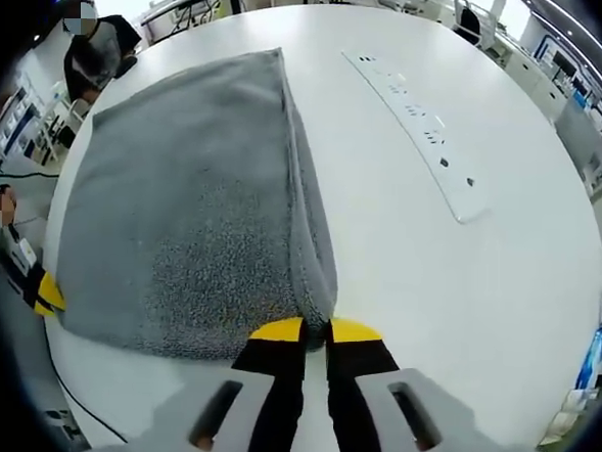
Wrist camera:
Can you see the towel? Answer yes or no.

Yes

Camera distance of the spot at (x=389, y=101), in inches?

7.7 inches

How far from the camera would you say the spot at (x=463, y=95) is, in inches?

8.3 inches

